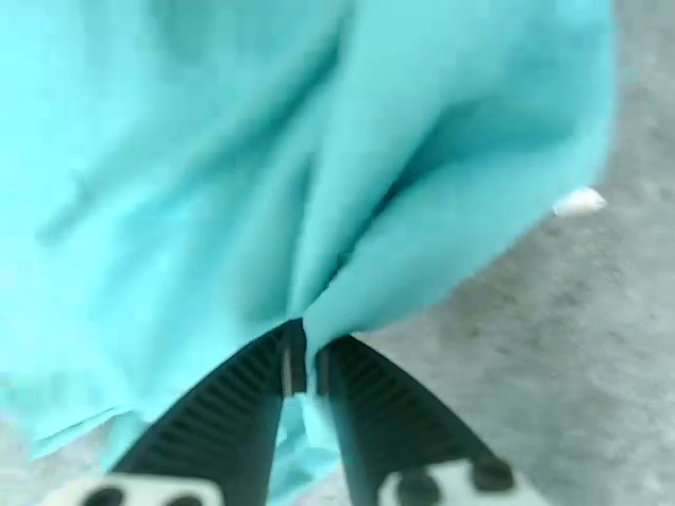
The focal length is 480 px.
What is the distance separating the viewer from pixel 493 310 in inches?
7.20

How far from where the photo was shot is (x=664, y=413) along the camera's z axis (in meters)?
0.196

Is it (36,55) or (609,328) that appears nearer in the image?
(36,55)

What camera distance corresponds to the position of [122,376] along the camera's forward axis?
17.3 cm

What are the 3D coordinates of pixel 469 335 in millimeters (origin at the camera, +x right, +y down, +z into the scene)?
(52, 32, 187)

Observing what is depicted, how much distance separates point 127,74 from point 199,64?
0.074 feet

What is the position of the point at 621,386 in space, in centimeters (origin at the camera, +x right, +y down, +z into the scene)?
(11.5, 5.3, 19.2)

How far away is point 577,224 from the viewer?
0.557ft

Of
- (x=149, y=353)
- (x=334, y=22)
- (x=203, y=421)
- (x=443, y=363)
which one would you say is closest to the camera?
(x=203, y=421)

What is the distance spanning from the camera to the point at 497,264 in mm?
176

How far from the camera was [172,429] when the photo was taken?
9.0 centimetres

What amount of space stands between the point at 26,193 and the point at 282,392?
0.114m

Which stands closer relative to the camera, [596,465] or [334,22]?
[334,22]

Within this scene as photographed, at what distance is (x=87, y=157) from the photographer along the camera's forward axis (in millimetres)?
154

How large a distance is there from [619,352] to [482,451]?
0.134 meters

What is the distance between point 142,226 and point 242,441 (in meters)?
0.096

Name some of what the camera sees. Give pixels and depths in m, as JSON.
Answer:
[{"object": "teal shirt", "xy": [317, 158], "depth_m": 0.148}]

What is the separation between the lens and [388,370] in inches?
4.42
